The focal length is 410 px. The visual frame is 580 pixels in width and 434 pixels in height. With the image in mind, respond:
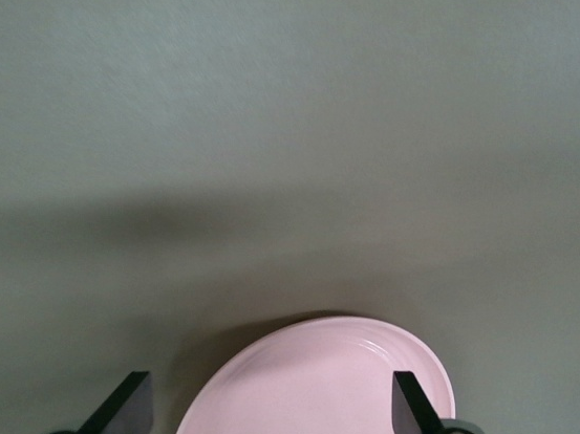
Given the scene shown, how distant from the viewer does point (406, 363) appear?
0.278 meters

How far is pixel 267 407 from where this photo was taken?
266 millimetres

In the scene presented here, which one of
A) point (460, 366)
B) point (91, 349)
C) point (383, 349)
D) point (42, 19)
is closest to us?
point (42, 19)

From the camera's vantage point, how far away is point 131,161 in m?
0.218

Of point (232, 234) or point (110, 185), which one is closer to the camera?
point (110, 185)

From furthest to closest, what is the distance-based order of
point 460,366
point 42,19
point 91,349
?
point 460,366 → point 91,349 → point 42,19

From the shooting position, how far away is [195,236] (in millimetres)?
235

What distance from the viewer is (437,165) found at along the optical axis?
265 millimetres

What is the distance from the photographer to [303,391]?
27.1 centimetres

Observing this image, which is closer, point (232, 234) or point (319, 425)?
point (232, 234)

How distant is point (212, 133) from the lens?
0.225m

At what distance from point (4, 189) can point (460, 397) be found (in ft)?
1.108

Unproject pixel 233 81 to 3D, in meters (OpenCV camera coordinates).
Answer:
(-0.031, -0.073, 0.222)

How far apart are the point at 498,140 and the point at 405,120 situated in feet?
0.242

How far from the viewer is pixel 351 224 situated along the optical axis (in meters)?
0.258

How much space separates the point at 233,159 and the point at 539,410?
0.337m

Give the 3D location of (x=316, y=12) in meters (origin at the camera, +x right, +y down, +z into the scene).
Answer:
(0.015, -0.113, 0.226)

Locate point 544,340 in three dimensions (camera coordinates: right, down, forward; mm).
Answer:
(209, 101, 324)

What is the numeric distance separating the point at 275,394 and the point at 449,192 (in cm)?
17.8

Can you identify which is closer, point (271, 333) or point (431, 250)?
point (271, 333)

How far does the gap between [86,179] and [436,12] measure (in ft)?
0.730

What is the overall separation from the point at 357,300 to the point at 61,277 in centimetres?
17.8

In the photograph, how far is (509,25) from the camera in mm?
257
